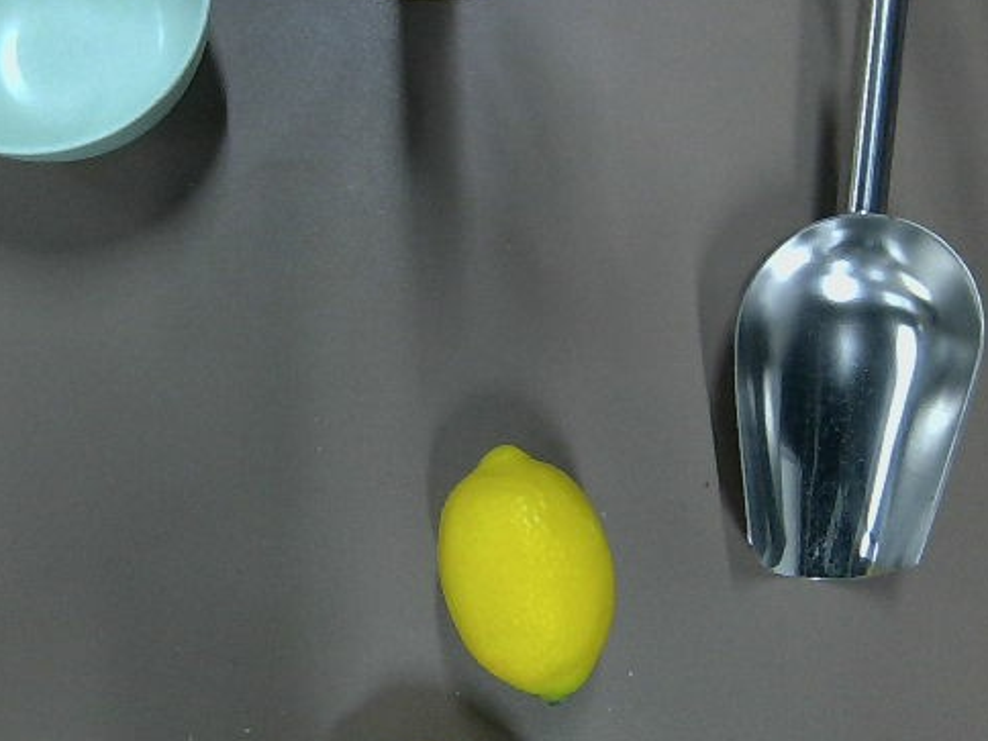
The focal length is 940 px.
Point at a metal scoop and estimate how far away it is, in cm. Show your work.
Pixel: (858, 333)
Endpoints: (770, 259), (983, 317)
Size in the image = √((983 - 770)² + (317 - 259)²) = 221 px
Real size ≈ 8.6 cm
Depth = focal length · real size / size in the image = 940 · 8.6 / 221 = 36.6 cm
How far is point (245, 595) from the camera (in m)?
0.383
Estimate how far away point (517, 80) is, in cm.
42.1
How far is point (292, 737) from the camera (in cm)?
37.5
